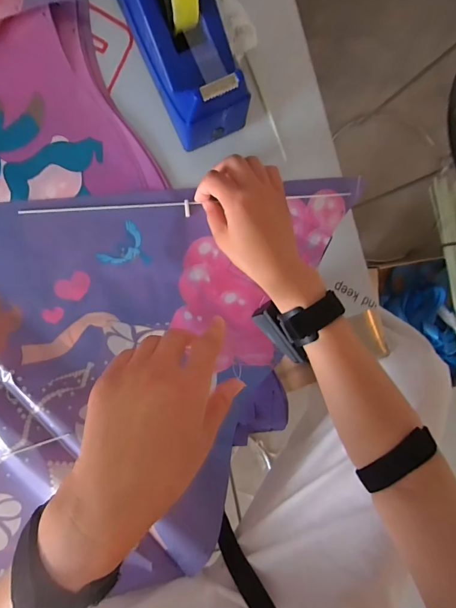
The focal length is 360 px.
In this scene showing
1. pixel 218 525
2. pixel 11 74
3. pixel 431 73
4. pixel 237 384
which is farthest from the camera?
pixel 431 73

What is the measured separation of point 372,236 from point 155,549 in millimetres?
839

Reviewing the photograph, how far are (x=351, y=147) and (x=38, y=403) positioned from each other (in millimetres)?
883

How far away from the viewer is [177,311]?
0.402m

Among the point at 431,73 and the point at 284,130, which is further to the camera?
the point at 431,73

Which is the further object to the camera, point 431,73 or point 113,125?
point 431,73

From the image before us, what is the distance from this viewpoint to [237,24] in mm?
362

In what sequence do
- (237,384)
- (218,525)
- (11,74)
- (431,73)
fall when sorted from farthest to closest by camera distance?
(431,73) → (218,525) → (11,74) → (237,384)

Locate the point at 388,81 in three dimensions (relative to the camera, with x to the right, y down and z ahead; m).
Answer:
(0.369, -0.510, 0.833)

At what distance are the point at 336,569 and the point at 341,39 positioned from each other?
1032 millimetres

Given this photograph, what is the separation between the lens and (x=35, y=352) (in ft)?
1.262

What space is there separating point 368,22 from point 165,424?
1.063m

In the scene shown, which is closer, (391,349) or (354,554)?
(354,554)

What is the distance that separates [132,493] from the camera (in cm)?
19.1

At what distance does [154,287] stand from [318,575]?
366 millimetres

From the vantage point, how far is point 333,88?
0.851 metres

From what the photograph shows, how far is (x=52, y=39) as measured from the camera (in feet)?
1.190

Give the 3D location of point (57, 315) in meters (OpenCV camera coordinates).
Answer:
(-0.185, 0.013, 0.388)

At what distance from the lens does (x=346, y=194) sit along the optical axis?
1.355ft

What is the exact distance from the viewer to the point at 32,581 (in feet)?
0.604

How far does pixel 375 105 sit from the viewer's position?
83.3 centimetres

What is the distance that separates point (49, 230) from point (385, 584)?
522 mm

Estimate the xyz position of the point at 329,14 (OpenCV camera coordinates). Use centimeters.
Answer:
(23.9, -67.9, 85.5)
